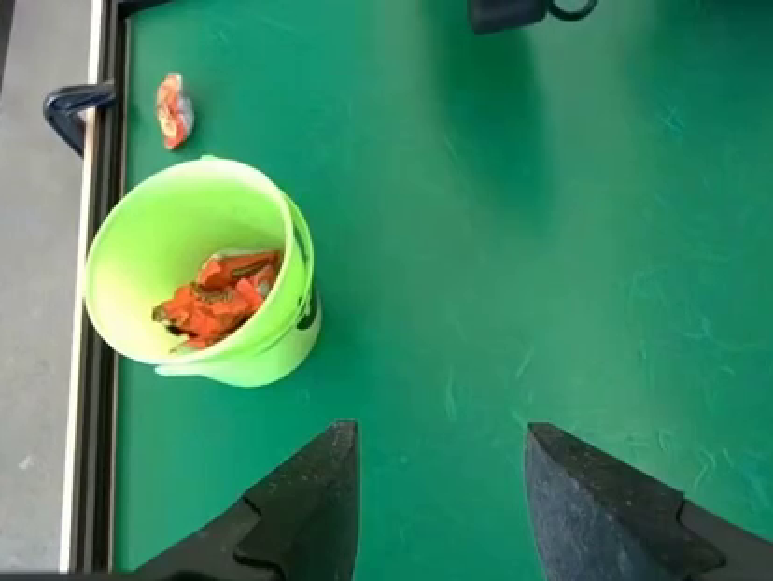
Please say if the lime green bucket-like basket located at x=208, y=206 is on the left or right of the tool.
left
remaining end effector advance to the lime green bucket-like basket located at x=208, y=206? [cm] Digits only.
35.6
